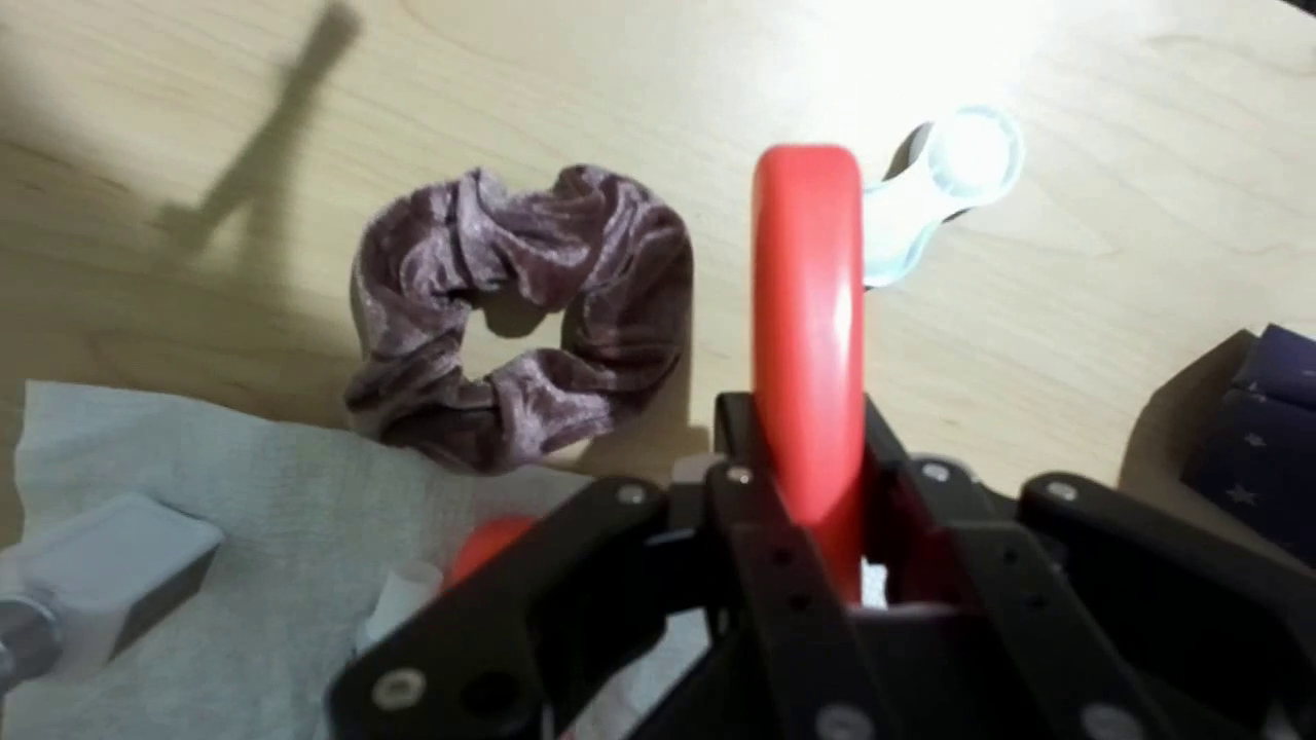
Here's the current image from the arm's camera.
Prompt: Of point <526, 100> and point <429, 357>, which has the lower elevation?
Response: point <526, 100>

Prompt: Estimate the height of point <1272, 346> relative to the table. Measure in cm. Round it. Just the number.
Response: 2

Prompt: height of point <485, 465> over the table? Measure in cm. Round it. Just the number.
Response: 3

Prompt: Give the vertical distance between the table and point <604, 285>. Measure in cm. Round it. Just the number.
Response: 2

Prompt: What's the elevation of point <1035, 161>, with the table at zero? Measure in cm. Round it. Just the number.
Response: 0

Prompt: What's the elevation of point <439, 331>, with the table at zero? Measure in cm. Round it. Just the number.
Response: 2

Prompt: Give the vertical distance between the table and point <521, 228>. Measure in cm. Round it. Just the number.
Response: 3

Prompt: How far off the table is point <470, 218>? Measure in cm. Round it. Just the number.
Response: 3

